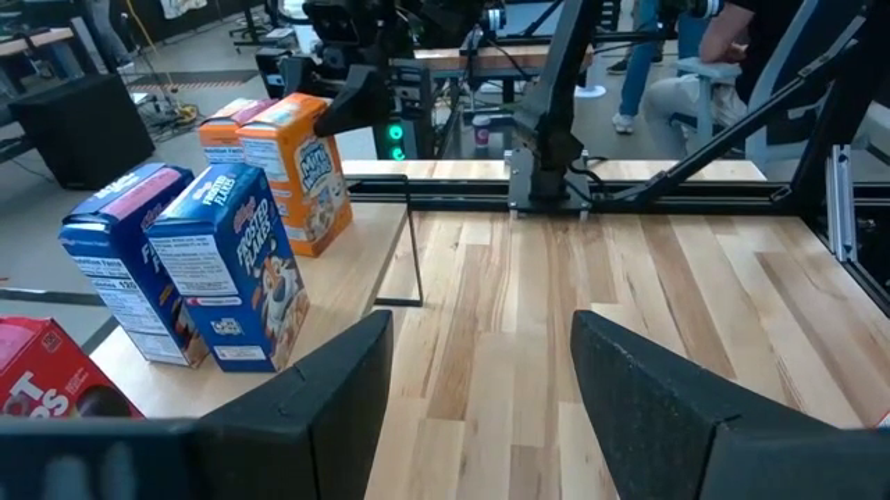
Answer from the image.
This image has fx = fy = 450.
How much farther forward along the gripper's axis is the blue cereal box at [217, 236] than the fingertips?
A) 6.7 centimeters
B) 13.3 centimeters
B)
How far are you from the orange box at [224, 152]? Measure from the fingertips.
A) 34.4 centimeters
B) 16.6 centimeters
A)
How far is the blue cereal box at [217, 236] laterally from where the fingertips are?
A) 13.5 centimeters right
B) 13.5 centimeters left
B)
